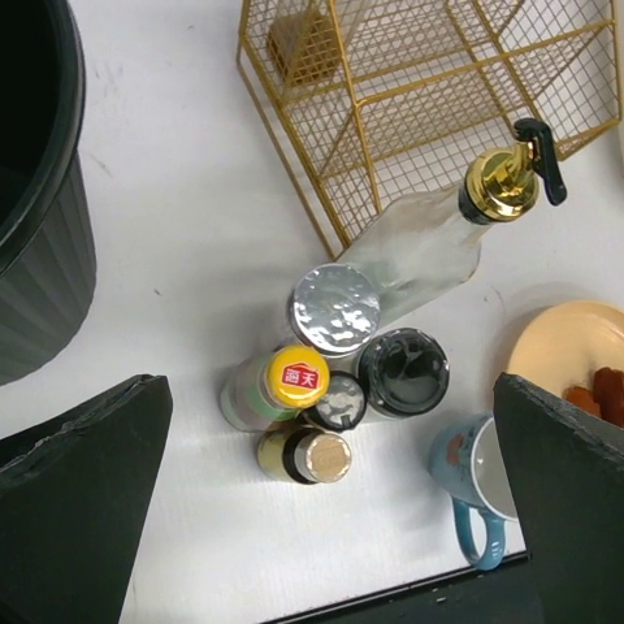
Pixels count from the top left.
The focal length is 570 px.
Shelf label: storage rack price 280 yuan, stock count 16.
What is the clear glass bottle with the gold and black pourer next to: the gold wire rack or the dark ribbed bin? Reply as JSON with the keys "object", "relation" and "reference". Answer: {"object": "clear glass bottle", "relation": "next to", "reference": "gold wire rack"}
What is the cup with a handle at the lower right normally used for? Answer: It is normally used for drinking hot or cold beverages.
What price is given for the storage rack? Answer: The storage rack costs 280 yuan.
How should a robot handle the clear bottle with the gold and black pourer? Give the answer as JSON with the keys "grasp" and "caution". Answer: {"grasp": "hold it firmly around the body, not by the pourer", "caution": "it looks like glass, so grip gently and avoid knocking the nearby jars"}
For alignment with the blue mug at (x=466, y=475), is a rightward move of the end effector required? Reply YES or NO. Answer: YES
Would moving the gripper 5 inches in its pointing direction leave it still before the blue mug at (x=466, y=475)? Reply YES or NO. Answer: NO
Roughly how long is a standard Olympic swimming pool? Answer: 50 metres
